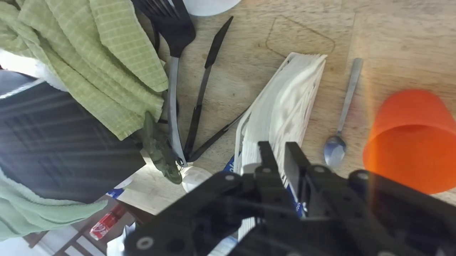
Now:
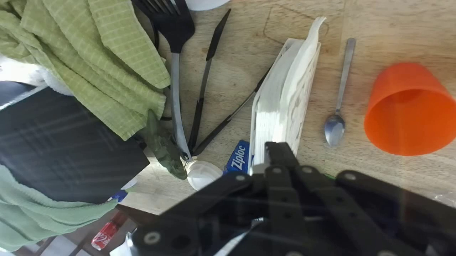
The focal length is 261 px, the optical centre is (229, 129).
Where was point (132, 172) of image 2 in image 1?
[126, 173]
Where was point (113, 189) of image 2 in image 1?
[104, 189]
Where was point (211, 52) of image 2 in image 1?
[210, 59]
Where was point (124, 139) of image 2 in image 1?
[121, 139]
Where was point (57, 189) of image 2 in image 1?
[46, 185]
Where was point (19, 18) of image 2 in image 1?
[18, 11]
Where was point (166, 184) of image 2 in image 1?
[162, 185]
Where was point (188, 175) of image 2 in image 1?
[182, 180]
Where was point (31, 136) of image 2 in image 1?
[23, 131]
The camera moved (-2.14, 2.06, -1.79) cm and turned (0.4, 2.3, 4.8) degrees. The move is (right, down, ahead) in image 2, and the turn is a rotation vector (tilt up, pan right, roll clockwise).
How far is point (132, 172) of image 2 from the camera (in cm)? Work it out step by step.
Same point in image 1: (126, 173)
Lens distortion: small
With the camera's turn undone = (126, 173) rotated by (-0.4, -2.3, -4.8) degrees = (118, 185)
Disparity in x = 118 − 132 = -14 px
Pixels from centre = 118 − 229 = -111 px
Depth = (focal length × move right − pixels from centre × move ahead) / disparity = (261 × (-2.14) − (-111) × (-1.79)) / (-14) = (-558.54 − 198.69) / (-14) = -757.23 / (-14) = 54.1 cm
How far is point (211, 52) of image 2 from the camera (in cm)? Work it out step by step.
Same point in image 1: (210, 59)
Lens distortion: small
With the camera's turn undone = (210, 59) rotated by (-0.4, -2.3, -4.8) degrees = (194, 63)
Disparity in x = 194 − 211 = -17 px
Pixels from centre = 194 − 229 = -35 px
Depth = (focal length × move right − pixels from centre × move ahead) / disparity = (261 × (-2.14) − (-35) × (-1.79)) / (-17) = (-558.54 − 62.65) / (-17) = -621.19 / (-17) = 36.5 cm
